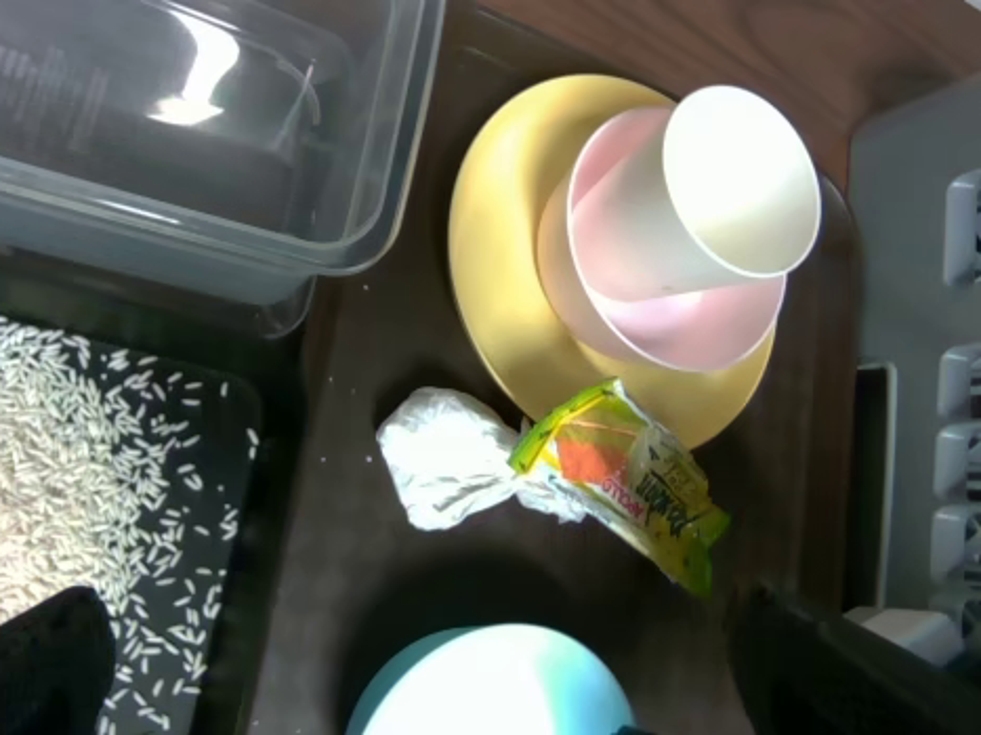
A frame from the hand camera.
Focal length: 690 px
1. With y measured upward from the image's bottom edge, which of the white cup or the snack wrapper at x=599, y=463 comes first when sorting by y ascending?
the snack wrapper
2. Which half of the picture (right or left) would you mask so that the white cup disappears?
right
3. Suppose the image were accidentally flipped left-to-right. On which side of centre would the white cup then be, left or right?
left
